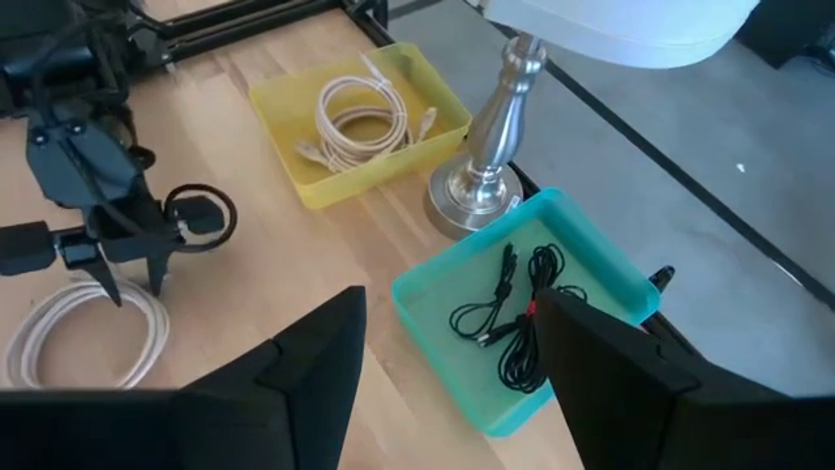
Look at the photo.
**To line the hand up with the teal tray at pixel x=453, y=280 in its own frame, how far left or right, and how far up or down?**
right by 1.4 inches, down by 7.2 inches

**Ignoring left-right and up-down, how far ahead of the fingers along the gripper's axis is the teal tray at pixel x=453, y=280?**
14.8 inches

